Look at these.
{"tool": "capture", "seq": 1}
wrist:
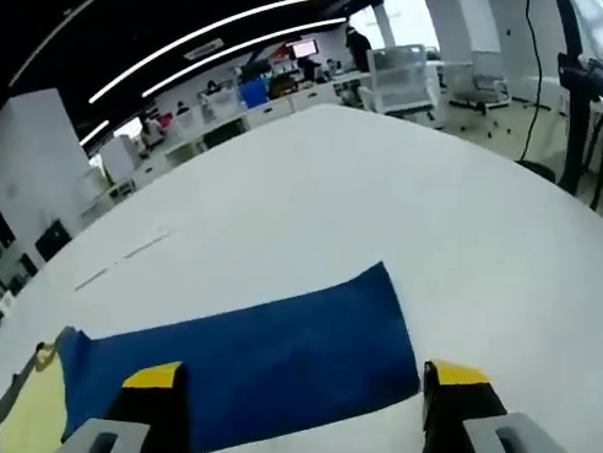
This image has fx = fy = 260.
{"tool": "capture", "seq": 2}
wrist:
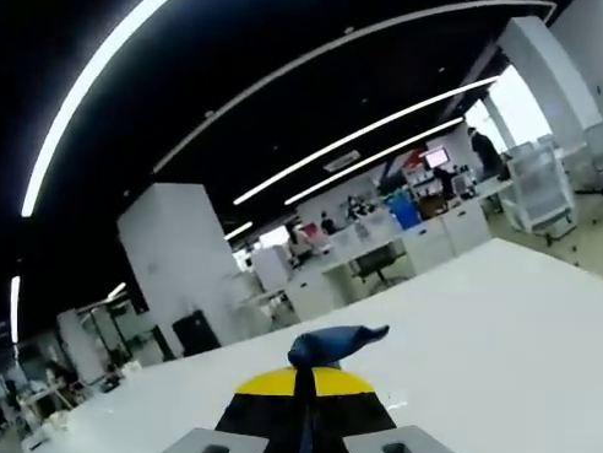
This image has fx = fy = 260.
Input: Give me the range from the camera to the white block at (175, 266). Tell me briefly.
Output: About 283.6 cm from the camera.
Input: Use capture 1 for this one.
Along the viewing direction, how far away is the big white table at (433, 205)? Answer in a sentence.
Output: Its depth is about 20.6 cm.
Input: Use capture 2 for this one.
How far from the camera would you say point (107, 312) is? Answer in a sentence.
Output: Point (107, 312) sits about 506.4 cm away.
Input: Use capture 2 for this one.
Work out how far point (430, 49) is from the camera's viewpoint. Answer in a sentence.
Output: Point (430, 49) sits about 299.6 cm away.
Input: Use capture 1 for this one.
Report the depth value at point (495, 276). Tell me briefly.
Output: About 12.8 cm.
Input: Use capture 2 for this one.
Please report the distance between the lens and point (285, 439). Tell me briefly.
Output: Roughly 5.7 cm from the viewpoint.
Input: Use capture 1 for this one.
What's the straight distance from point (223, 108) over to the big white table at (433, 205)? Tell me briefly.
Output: Somewhere around 228.7 cm.
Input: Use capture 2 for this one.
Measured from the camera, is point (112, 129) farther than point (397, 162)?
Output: no
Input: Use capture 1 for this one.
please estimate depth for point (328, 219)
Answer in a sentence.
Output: I'd estimate 24.5 cm.
